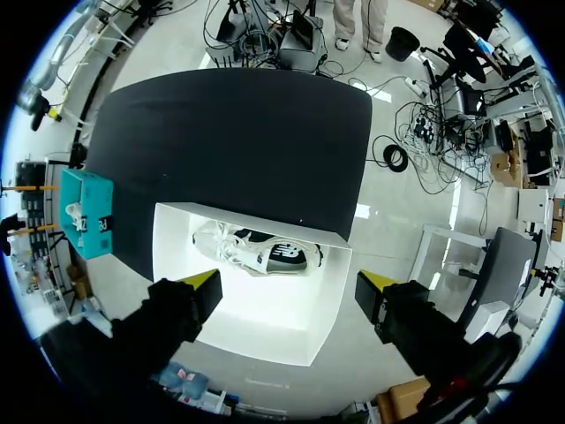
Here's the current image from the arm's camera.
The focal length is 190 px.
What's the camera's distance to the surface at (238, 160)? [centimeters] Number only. 42.9
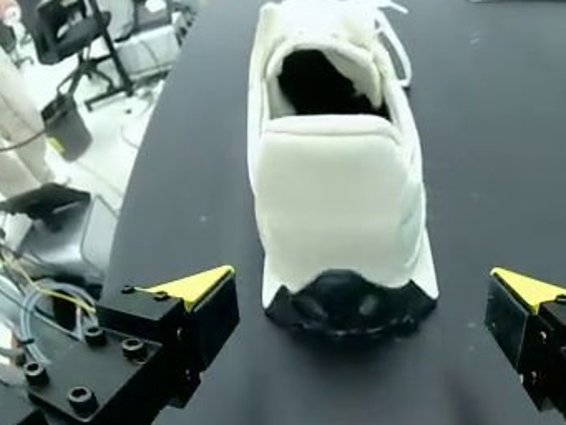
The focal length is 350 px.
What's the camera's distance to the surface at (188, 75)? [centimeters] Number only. 36.5
